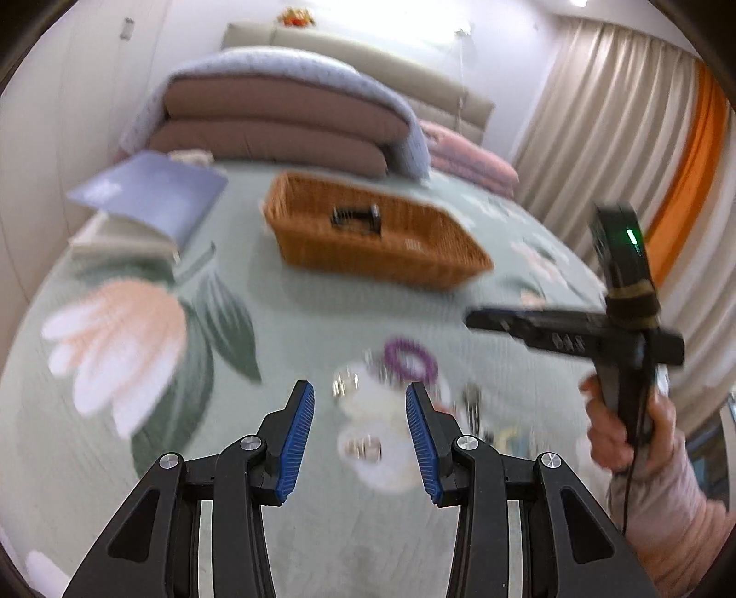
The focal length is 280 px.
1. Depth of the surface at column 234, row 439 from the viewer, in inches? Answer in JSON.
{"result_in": 6.4}
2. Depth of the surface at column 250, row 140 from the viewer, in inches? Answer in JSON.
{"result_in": 20.2}
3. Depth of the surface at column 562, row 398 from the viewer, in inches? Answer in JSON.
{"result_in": 11.4}
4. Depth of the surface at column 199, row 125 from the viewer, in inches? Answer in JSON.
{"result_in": 17.6}
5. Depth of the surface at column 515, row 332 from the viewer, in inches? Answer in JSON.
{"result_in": 6.6}
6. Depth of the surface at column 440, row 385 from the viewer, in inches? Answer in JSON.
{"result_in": 9.9}
